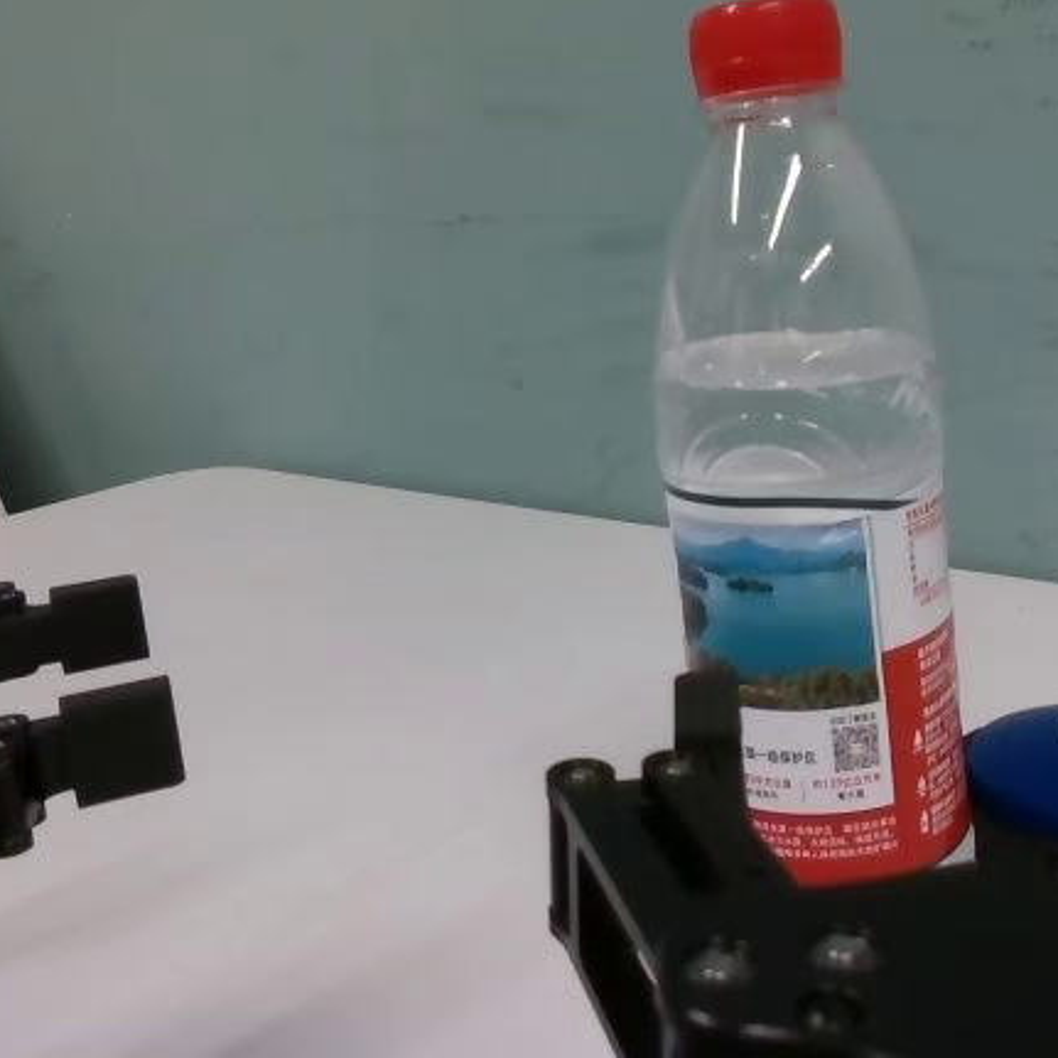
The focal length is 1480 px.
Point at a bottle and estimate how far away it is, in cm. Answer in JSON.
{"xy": [796, 384], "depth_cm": 30.3}
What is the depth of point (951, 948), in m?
0.111
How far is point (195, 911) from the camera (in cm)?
42.0
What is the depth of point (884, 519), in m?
0.310
